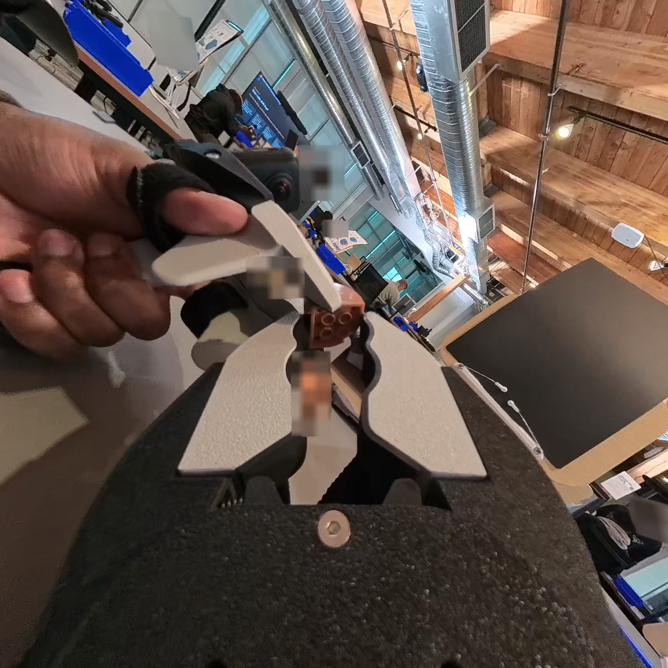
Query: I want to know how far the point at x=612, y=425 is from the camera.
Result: 48.3 cm
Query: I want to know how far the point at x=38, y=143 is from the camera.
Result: 11.5 cm
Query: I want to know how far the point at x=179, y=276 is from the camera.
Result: 10.2 cm
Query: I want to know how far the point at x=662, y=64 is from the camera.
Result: 186.5 cm
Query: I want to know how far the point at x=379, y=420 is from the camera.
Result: 7.5 cm
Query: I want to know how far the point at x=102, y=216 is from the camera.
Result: 13.3 cm
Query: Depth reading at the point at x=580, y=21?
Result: 220.4 cm
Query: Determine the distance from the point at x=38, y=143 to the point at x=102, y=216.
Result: 3.1 cm
